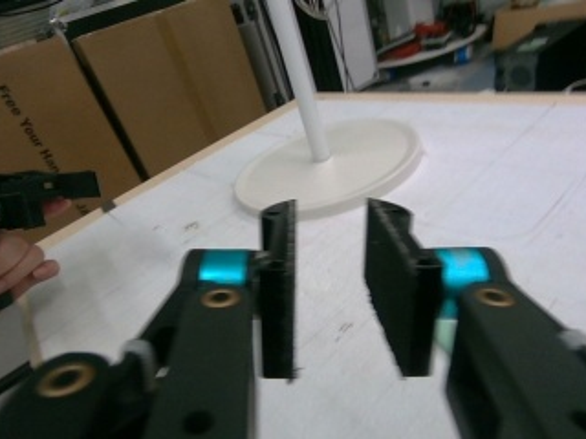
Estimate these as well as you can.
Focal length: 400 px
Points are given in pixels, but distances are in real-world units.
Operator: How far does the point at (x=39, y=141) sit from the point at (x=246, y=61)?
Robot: 41.7 inches
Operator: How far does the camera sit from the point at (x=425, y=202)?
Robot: 13.0 inches
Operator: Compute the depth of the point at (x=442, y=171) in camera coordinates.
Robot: 14.4 inches
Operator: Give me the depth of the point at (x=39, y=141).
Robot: 65.6 inches
